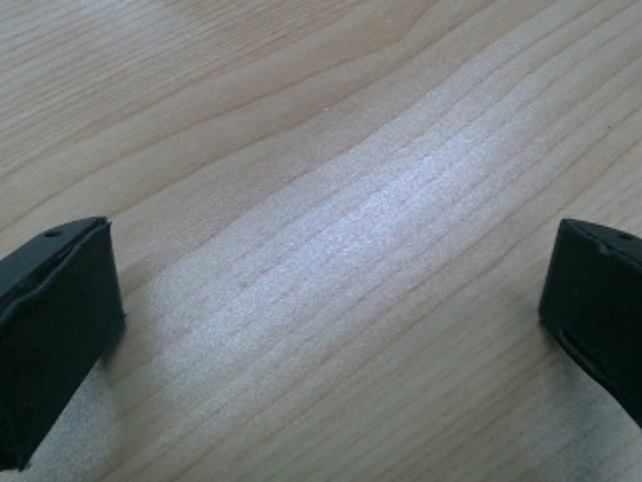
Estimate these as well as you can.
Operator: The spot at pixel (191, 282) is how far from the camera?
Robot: 0.098 m
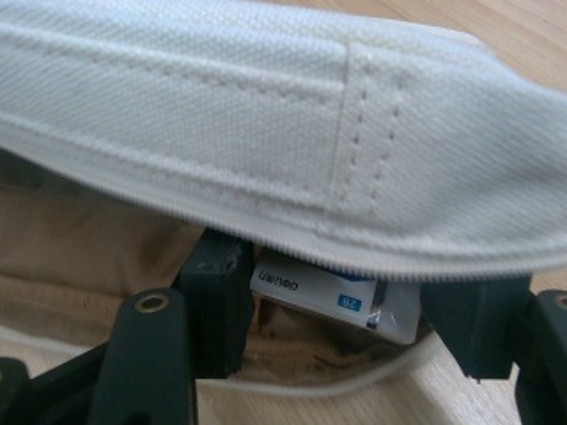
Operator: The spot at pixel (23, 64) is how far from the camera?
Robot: 0.073 m
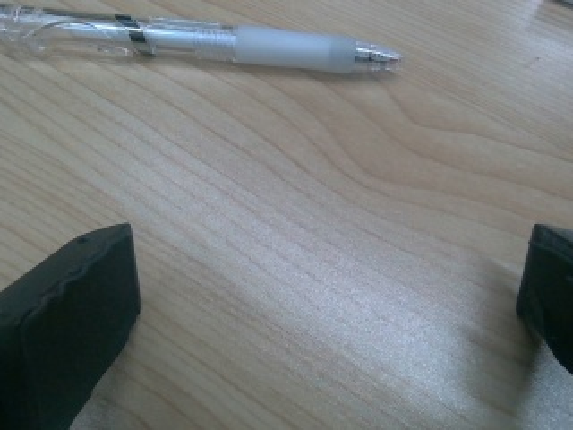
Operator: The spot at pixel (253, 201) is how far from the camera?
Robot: 0.110 m
